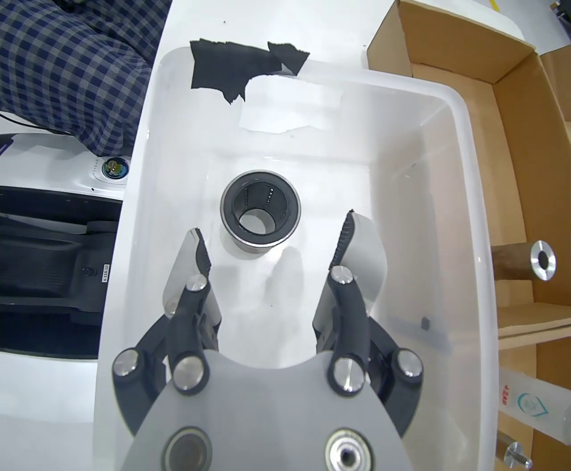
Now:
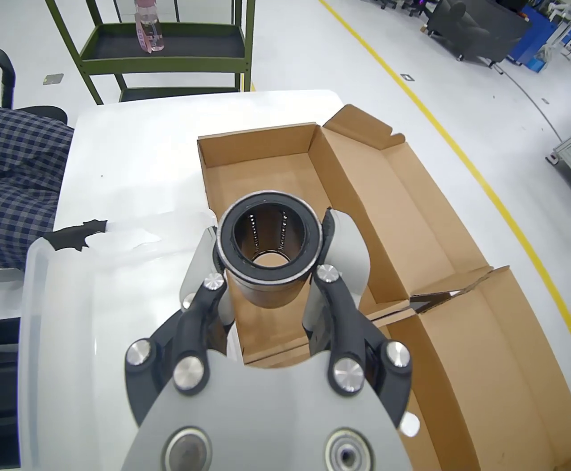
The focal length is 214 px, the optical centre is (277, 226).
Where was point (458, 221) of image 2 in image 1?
out of view
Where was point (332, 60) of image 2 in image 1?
[449, 1]
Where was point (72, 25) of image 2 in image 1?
out of view
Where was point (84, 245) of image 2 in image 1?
[240, 94]
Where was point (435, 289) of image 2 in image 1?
out of view
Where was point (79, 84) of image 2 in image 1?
out of view
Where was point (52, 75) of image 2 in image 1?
out of view
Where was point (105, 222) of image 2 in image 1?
[306, 56]
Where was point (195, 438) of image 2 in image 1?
on the gripper
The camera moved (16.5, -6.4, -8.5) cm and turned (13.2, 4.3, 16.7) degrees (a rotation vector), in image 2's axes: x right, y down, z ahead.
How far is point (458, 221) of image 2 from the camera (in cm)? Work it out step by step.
Match in image 1: out of view, so can't triangulate
Depth ≈ 39.1 cm
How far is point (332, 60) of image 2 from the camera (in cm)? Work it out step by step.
Match in image 1: (449, 1)
Lens distortion: too large to triangulate
Depth ≈ 173.9 cm
